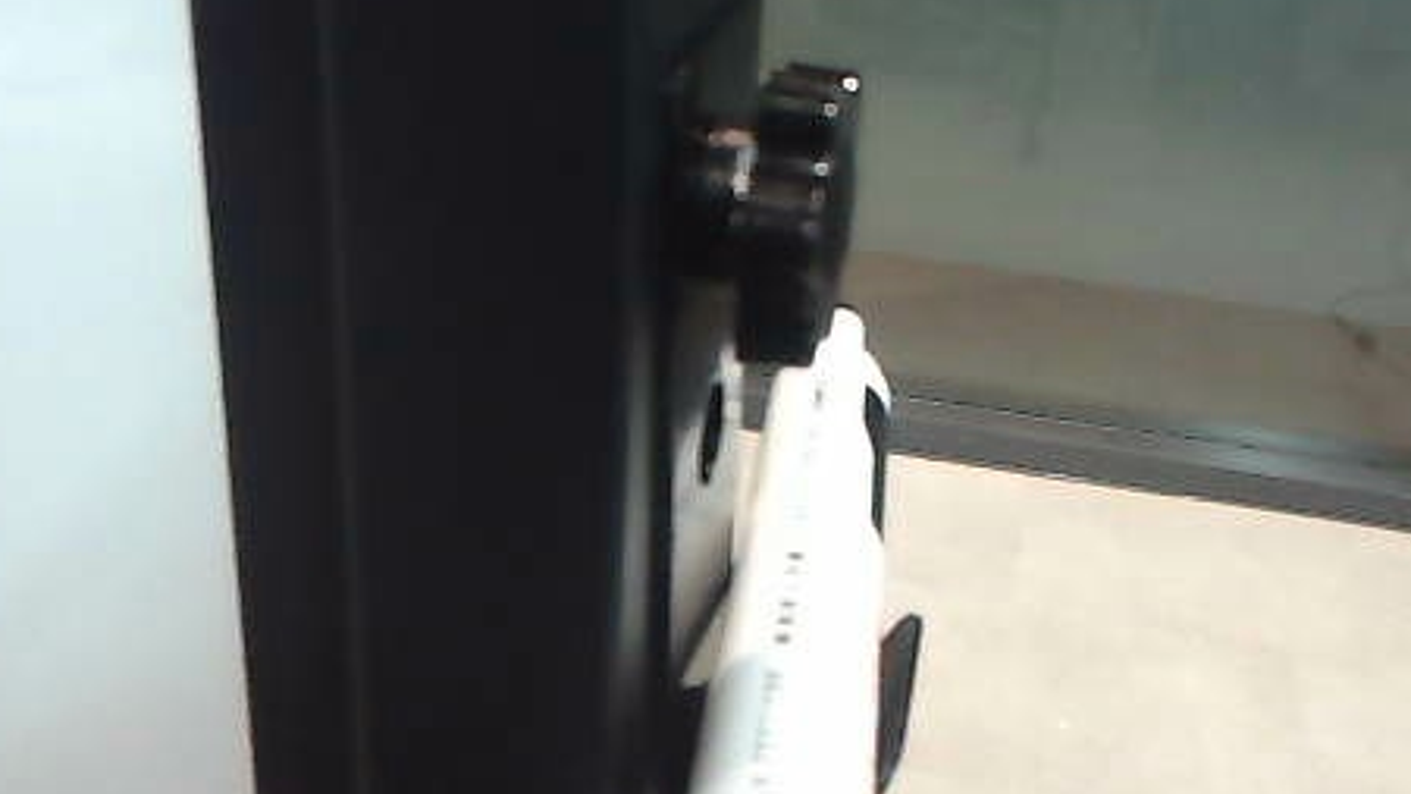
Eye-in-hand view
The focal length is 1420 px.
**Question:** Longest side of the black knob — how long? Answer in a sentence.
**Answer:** The overall length of the black knob works out to 2.1 centimeters.

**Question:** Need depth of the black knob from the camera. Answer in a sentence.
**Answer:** The distance from the camera to the black knob is 10.1 centimeters.

